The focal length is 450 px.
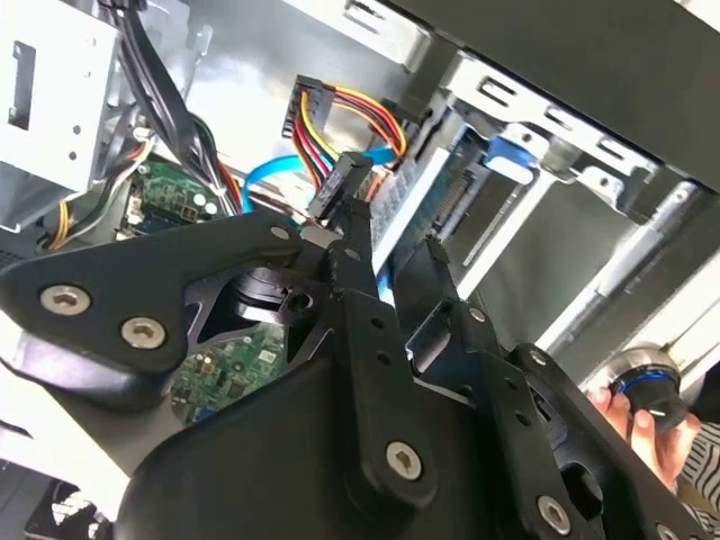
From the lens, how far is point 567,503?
0.230 ft

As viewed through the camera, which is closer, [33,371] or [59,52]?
[33,371]

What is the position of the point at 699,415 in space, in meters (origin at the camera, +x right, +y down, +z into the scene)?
(0.512, 0.222, 0.661)

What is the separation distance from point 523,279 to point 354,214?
162 mm

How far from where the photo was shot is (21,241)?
12.68 inches

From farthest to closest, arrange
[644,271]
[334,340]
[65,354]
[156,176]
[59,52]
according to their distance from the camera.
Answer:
[156,176]
[644,271]
[59,52]
[334,340]
[65,354]

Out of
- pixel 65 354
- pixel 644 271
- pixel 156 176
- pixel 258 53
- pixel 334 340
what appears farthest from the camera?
pixel 156 176

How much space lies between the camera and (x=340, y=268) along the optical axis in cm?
10.9

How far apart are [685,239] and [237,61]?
0.267 meters

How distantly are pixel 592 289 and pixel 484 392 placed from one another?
114 mm

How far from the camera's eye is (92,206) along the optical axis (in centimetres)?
32.7

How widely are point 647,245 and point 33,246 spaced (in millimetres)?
381

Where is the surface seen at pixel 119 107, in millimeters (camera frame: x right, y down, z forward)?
(-123, -83, 228)

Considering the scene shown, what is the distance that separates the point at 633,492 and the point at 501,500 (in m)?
0.033

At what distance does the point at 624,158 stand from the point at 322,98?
10.8cm

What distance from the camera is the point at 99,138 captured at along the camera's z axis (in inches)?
6.21

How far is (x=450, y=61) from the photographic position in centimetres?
13.5

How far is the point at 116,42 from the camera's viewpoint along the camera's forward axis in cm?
14.0

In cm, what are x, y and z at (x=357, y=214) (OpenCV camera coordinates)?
(0.0, -1.7, 14.0)

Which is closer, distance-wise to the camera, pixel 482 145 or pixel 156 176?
pixel 482 145

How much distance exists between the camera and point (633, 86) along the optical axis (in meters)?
0.133

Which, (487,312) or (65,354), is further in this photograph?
(487,312)

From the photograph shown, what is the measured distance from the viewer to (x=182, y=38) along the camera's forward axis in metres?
0.229
